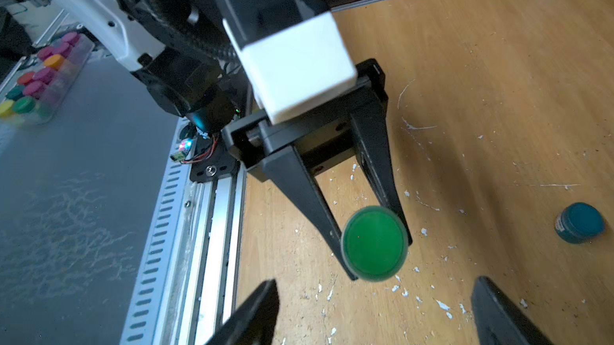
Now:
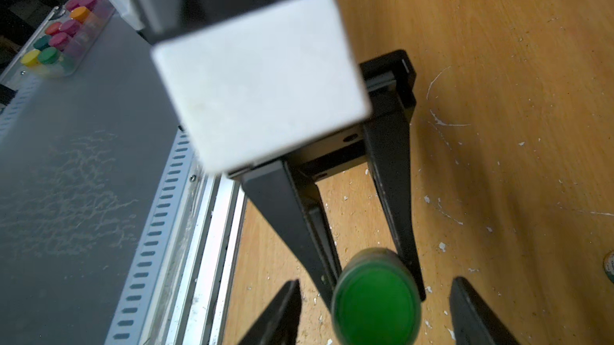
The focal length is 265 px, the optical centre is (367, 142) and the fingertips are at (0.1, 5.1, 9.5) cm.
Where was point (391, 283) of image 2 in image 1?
[385, 221]
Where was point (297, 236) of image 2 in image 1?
[308, 202]
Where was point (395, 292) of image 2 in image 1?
[388, 228]
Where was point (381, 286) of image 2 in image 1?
[377, 225]
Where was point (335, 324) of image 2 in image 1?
[345, 257]
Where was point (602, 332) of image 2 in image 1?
[559, 280]
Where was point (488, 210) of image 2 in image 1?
[459, 195]
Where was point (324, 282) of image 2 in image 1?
[332, 236]
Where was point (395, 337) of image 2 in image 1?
[390, 260]
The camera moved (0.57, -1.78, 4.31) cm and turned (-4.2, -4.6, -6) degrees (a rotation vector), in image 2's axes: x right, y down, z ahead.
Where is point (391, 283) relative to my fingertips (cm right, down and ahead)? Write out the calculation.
Same point in image 1: (385, 221)
Lens distortion: small
With the camera's turn undone = (385, 221) rotated by (4.2, 4.6, 6) degrees = (399, 203)
Disparity in y = 203 − 283 = -80 px
Pixels from centre = 203 − 142 = 61 px
Depth = (focal length × move down − pixels from centre × move ahead) ÷ disparity = (265 × (-1.78) − 61 × 4.31) ÷ (-80) = (-471.7 − 262.91) ÷ (-80) = -734.61 ÷ (-80) = 9.2 cm
Right of the camera ≈ 0.8 cm
Down from the camera ≈ 4.6 cm
Offset = (right, down, depth) − fingertips = (0.8, 4.6, 9.2) − (0.1, 5.1, 9.5) = (0.7, -0.5, -0.3) cm
Between the fingers? yes
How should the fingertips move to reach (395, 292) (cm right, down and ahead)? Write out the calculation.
Same point in image 1: (388, 228)
Lens distortion: small
With the camera's turn undone = (388, 228) rotated by (4.2, 4.6, 6) degrees = (401, 210)
Disparity in y = 210 − 292 = -82 px
Pixels from centre = 210 − 142 = 68 px
Depth = (focal length × move down − pixels from centre × move ahead) ÷ disparity = (265 × (-1.78) − 68 × 4.31) ÷ (-82) = (-471.7 − 293.08) ÷ (-82) = -764.78 ÷ (-82) = 9.3 cm
Right of the camera ≈ 1.0 cm
Down from the camera ≈ 4.9 cm
Offset = (right, down, depth) − fingertips = (1.0, 4.9, 9.3) − (0.1, 5.1, 9.5) = (0.9, -0.2, -0.2) cm
Between the fingers? yes
